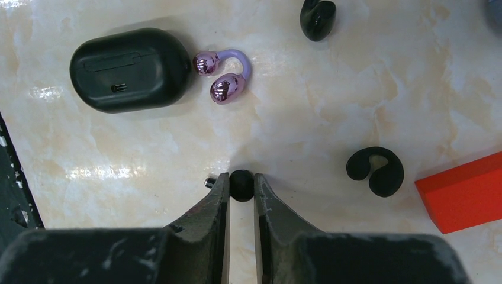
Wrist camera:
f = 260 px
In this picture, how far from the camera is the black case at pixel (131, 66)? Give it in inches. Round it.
Approx. 5in
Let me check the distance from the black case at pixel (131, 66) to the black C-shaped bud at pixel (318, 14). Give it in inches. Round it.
Approx. 4in
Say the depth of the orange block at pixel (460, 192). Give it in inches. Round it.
Approx. 5in
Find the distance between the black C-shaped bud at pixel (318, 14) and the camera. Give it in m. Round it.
Approx. 0.11m
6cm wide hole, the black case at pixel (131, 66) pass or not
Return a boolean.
True
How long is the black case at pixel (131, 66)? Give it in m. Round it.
Approx. 0.06m
